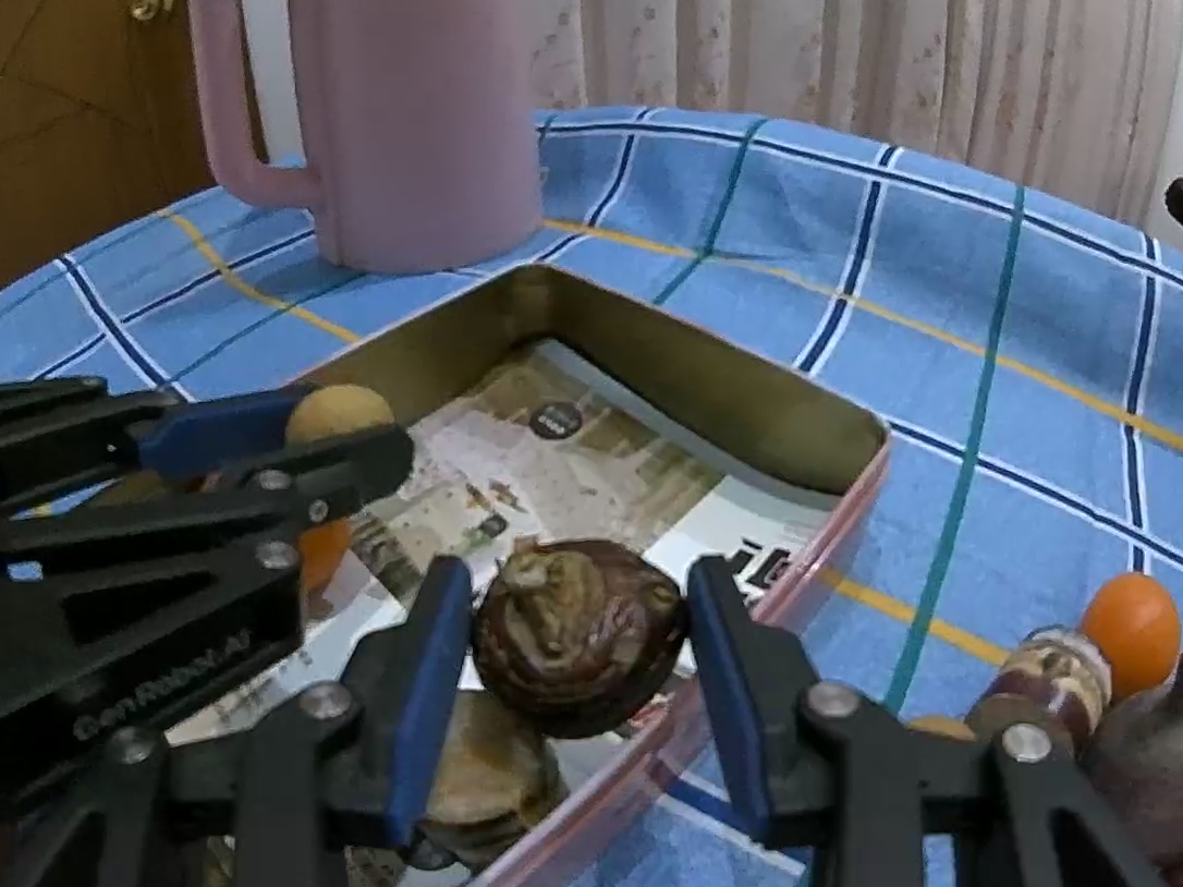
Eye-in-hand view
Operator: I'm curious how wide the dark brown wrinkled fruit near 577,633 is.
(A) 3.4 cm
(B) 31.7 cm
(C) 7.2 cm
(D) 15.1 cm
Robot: A
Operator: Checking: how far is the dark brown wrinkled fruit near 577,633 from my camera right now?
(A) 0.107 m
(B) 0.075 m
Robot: A
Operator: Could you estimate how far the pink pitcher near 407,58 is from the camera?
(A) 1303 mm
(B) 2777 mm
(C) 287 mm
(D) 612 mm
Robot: C
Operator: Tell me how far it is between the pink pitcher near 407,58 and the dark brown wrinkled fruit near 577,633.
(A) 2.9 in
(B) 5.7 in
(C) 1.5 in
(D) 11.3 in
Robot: D
